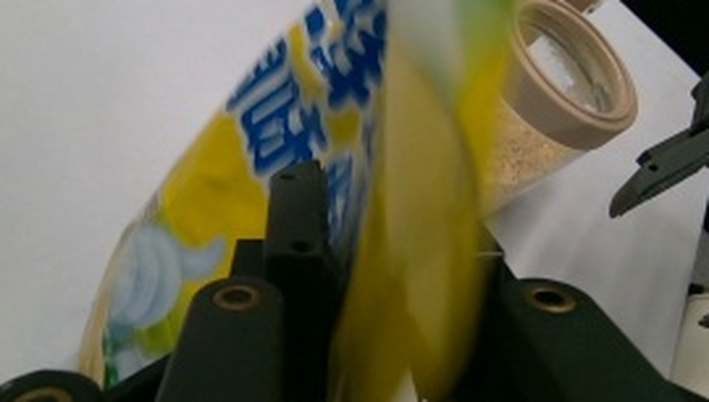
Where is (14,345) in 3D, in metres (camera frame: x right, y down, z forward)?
(-0.112, 0.048, 0.177)

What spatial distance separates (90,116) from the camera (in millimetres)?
229

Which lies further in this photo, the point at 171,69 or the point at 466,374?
the point at 171,69

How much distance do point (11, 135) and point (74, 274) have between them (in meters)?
0.061

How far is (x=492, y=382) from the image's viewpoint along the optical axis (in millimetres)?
78

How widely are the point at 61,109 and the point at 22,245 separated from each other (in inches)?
2.46

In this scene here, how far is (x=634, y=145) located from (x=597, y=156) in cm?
5.1

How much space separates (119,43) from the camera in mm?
253

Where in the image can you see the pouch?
(361, 174)

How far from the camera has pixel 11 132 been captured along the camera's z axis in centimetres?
20.8

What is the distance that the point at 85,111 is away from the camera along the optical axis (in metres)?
0.228

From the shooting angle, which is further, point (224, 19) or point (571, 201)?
point (571, 201)

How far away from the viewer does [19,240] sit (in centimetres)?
19.3

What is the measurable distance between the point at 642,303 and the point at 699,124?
0.183 meters

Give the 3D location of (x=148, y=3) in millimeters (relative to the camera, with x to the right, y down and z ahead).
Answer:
(-102, -97, 272)

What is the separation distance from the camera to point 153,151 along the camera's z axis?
23.6 cm

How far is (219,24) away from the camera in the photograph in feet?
0.952

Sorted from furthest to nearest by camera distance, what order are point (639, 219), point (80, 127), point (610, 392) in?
point (639, 219)
point (80, 127)
point (610, 392)

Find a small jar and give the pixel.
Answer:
(565,85)
